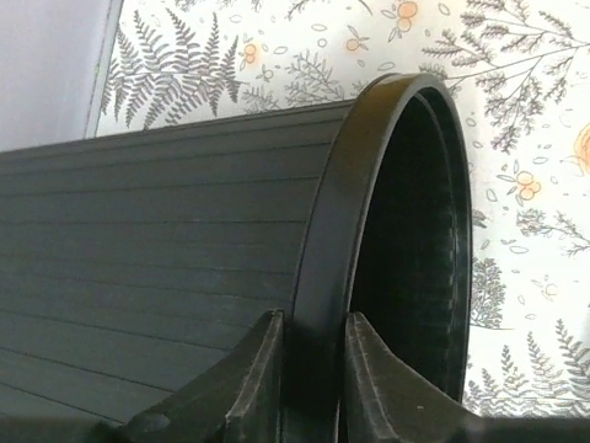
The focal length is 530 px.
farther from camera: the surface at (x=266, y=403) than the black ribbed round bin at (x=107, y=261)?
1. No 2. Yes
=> 1. No
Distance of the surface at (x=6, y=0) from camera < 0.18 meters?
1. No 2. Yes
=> 1. No
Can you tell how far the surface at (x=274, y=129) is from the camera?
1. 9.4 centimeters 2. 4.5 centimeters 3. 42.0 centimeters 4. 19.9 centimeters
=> 4. 19.9 centimeters
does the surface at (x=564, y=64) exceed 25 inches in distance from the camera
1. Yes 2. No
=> 2. No
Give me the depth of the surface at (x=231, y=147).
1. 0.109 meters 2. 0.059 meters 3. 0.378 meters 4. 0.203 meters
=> 4. 0.203 meters
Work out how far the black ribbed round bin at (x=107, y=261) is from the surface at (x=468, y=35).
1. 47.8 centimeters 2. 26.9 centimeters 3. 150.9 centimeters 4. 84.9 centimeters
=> 2. 26.9 centimeters
